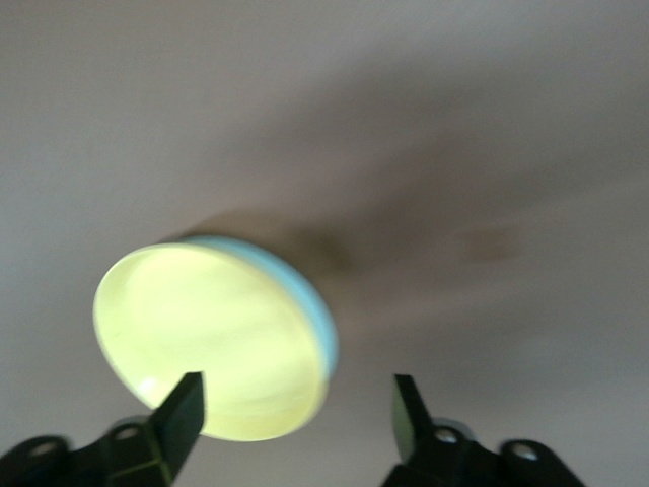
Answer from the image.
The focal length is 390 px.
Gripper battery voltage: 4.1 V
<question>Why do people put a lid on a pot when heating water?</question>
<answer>A lid keeps heat in, so the water boils faster.</answer>
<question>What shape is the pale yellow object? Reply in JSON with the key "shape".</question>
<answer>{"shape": "round"}</answer>
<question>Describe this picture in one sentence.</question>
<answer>A round pale yellow dish-like object with a light blue edge behind it sits on a plain grey surface, with two black gripper fingers at the bottom of the view.</answer>
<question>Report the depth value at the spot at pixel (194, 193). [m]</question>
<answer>0.278 meters.</answer>
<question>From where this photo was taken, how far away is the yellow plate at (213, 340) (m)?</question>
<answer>0.311 meters.</answer>
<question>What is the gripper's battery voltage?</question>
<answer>4.1 V</answer>
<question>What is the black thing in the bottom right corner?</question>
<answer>a gripper finger</answer>
